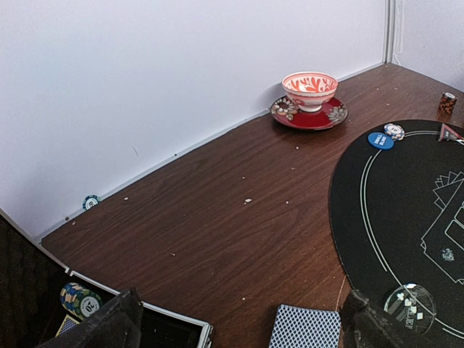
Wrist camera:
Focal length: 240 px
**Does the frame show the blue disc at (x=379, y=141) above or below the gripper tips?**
Above.

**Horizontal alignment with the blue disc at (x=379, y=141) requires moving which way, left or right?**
Right.

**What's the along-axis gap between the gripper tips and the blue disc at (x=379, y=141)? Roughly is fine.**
32 cm.

